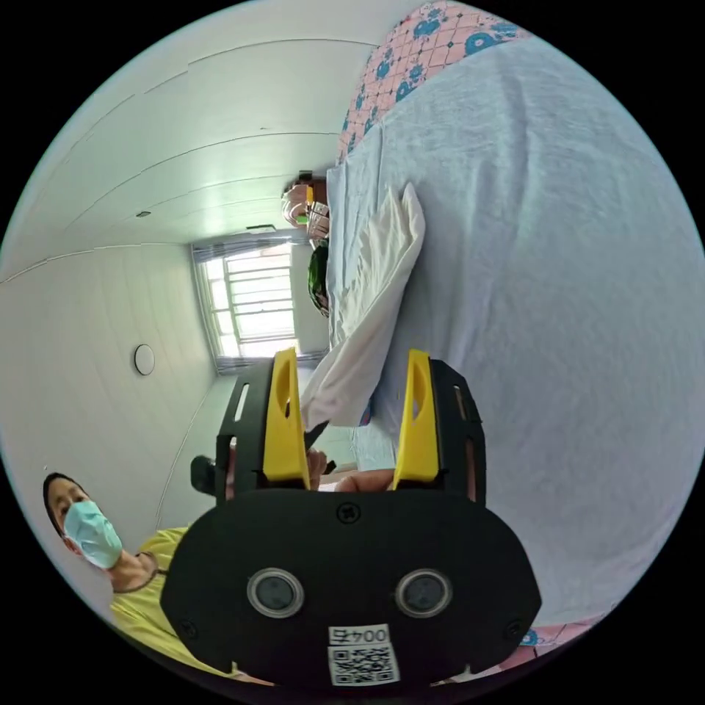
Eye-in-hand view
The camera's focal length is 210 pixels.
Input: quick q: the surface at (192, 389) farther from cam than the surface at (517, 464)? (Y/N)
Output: Y
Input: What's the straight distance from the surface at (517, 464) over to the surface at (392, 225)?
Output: approx 32.9cm
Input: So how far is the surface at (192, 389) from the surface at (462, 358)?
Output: Around 422.6cm.
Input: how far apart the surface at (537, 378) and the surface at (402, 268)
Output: Looks like 19.5cm.
